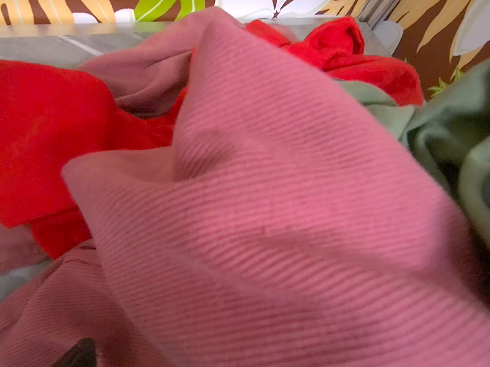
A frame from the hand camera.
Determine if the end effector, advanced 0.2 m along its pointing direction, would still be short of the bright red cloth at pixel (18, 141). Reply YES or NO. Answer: NO
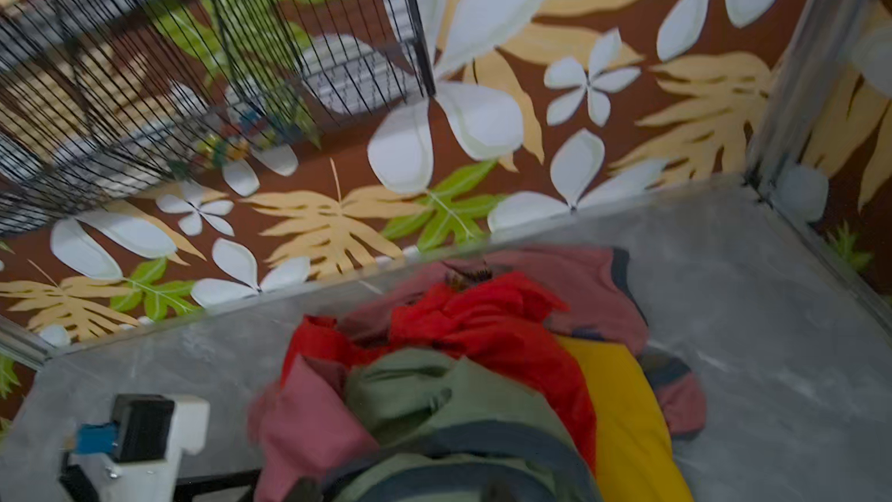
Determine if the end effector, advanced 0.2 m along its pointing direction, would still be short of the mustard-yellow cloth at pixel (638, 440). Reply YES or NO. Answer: NO
